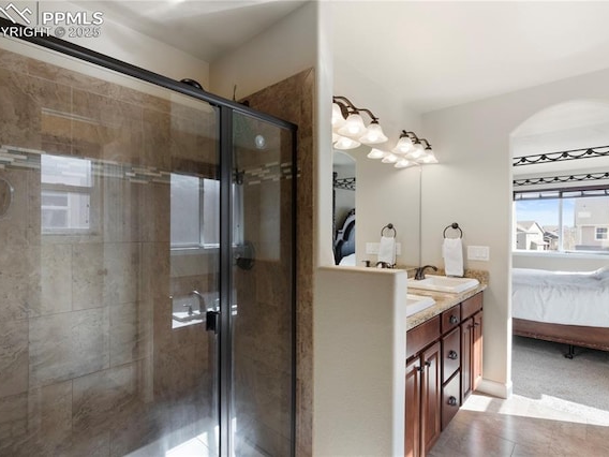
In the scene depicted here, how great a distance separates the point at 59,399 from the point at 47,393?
69 millimetres

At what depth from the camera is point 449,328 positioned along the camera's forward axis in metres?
2.07

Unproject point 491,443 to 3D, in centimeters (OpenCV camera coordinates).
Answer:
(125, 143, 201)

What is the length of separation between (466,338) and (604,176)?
4.71 metres

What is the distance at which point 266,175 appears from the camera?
5.78 feet

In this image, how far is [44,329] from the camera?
1.59 metres

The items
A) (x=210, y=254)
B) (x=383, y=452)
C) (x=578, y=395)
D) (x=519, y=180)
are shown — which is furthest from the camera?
(x=519, y=180)

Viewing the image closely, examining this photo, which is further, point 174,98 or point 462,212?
point 462,212

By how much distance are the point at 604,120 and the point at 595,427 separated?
2959mm

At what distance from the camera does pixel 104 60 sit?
112 centimetres

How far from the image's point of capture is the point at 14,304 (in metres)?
1.49

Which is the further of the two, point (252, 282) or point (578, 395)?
point (578, 395)

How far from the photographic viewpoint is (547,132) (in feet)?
11.5

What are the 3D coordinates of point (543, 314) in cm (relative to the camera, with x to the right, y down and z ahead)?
(268, 97, 337)

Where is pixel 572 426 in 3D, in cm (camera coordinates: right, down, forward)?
(192, 142, 215)

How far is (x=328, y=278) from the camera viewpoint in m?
1.52

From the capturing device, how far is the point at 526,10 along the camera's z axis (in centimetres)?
161

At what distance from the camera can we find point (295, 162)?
1680 mm

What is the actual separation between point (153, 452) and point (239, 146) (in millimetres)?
1904

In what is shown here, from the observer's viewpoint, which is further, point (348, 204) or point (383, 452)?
point (348, 204)

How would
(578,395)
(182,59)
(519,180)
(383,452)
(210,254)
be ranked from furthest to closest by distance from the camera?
(519,180) → (578,395) → (182,59) → (210,254) → (383,452)

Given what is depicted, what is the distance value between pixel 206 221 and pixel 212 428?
1.11 m

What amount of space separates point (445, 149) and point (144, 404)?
3.18 m
